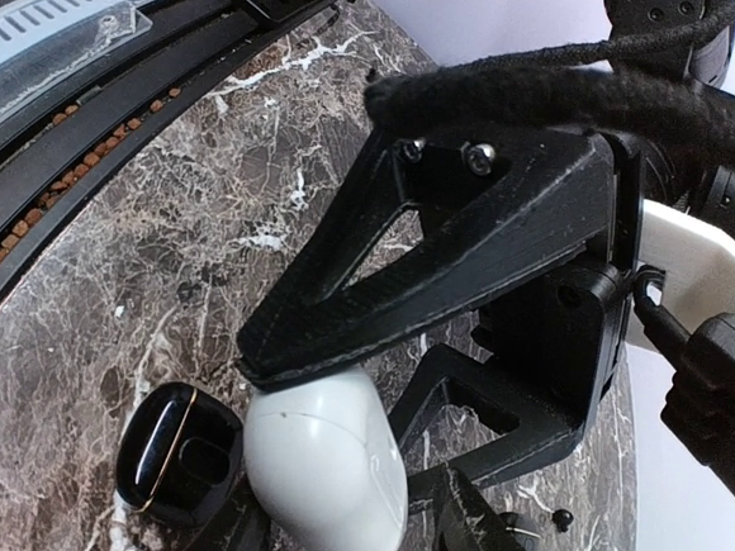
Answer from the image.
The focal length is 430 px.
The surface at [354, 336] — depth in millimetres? 74
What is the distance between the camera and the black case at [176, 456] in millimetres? 130
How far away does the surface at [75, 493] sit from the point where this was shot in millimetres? 118
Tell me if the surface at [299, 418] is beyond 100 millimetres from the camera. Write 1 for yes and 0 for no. 0
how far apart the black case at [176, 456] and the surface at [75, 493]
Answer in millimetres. 44
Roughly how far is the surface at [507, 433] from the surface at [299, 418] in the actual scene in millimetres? 94
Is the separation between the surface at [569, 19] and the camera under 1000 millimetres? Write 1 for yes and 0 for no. 1
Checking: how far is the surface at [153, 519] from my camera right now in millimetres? 134
